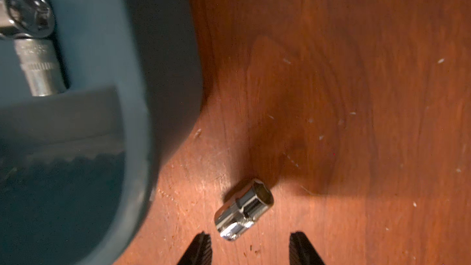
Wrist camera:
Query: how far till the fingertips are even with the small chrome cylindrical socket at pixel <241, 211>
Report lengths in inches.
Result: 0.5 in in the pointing direction.
